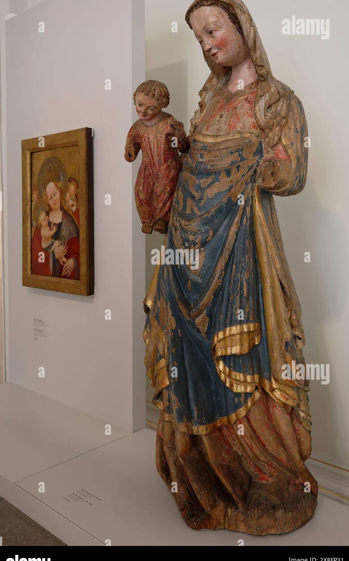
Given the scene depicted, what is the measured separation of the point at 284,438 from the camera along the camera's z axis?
1909 mm

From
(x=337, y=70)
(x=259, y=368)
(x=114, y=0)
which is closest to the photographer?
(x=259, y=368)

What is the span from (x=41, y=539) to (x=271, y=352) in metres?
2.11

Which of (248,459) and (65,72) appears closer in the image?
(248,459)

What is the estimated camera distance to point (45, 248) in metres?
3.49

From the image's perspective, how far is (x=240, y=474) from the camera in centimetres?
195

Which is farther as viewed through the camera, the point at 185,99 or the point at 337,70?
the point at 185,99

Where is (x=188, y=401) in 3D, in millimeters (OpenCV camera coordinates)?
(54, 466, 1943)

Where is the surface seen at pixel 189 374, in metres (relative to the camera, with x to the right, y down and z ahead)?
(0.06, 0.36, 1.94)

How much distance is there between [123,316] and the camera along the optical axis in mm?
3005

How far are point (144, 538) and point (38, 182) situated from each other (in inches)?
96.4

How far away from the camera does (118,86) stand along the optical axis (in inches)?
114

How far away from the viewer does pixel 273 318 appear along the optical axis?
5.96 ft

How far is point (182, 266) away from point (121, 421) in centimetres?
154

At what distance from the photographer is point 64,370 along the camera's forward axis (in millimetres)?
3484

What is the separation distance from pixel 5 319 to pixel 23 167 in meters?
1.38

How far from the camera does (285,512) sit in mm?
1873

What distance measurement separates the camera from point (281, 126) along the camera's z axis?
5.66ft

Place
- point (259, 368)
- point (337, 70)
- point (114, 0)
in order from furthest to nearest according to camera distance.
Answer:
point (114, 0), point (337, 70), point (259, 368)

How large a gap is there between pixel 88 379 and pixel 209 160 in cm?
194

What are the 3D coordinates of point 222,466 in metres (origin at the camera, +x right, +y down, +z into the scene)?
(0.18, 0.72, 1.94)

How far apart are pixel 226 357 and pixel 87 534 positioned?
2.97 ft
